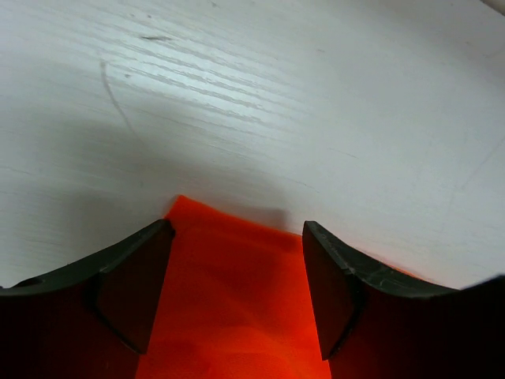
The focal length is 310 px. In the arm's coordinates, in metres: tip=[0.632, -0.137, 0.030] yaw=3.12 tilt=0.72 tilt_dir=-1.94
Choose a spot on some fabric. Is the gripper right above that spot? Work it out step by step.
Fabric: at (235, 316)
Going straight down, the gripper lands at: (230, 221)
Gap right in the picture: about 0.000 m
Gap up in the picture: about -0.052 m
Picture right, in the arm's axes = (cos(yaw), sin(yaw)) = (cos(3.12), sin(3.12)) = (-1.000, 0.022)
Picture up, in the arm's axes = (-sin(yaw), cos(yaw)) = (-0.022, -1.000)
Move = gap right * picture right + gap up * picture up = 0.000 * (-1.000, 0.022) + (-0.052) * (-0.022, -1.000) = (0.001, 0.052) m
New position = tip + move = (0.632, -0.137) + (0.001, 0.052) = (0.633, -0.085) m
Distance to move = sqrt(0.001^2 + 0.052^2) = 0.052 m
Lined up (within 0.02 m)? 0.052 >= 0.02, so no
